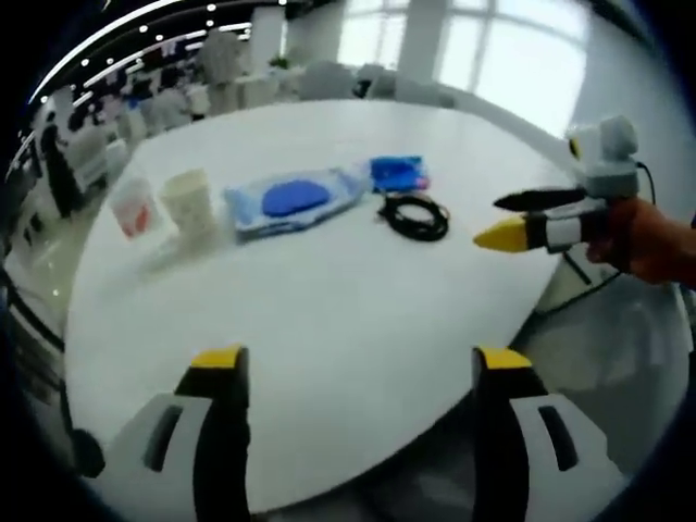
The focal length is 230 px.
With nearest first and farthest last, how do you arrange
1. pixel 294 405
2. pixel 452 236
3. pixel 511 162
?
pixel 294 405
pixel 452 236
pixel 511 162

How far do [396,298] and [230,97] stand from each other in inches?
113.96

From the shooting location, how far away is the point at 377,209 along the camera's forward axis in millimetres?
363

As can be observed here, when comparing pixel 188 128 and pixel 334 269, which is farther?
pixel 188 128

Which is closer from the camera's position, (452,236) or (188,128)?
(452,236)

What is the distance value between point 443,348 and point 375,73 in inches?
121.18

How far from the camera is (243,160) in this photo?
17.21 inches

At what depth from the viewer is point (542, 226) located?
14.8 cm

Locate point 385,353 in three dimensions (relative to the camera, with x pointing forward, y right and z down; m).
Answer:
(0.208, 0.028, 0.094)

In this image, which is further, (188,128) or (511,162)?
(511,162)

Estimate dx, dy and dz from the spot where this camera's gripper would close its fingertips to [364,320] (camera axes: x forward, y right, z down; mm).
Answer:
(106, 11, 15)

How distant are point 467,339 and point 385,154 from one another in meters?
0.456

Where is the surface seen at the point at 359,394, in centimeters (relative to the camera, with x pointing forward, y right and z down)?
(17.8, 0.3, 12.2)

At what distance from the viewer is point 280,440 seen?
0.453ft

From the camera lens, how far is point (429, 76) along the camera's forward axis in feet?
7.141

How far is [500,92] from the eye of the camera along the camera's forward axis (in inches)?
63.08

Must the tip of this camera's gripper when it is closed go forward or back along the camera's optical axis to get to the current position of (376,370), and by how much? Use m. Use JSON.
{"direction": "forward", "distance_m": 0.071}

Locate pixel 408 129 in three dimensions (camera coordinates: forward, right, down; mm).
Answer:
(738, 189, -459)

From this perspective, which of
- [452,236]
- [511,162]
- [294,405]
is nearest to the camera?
[294,405]

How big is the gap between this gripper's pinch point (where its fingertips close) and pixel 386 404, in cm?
9.9

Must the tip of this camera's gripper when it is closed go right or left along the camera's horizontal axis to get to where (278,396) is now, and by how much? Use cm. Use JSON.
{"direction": "left", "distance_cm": 6.5}

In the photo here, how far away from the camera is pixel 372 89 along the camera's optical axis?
1847 mm

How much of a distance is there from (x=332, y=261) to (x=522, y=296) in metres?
0.281

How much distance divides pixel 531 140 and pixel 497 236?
2.420 metres

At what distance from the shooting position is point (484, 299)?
0.870 ft

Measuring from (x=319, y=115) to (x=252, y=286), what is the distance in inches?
29.22

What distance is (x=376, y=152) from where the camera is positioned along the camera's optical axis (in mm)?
525
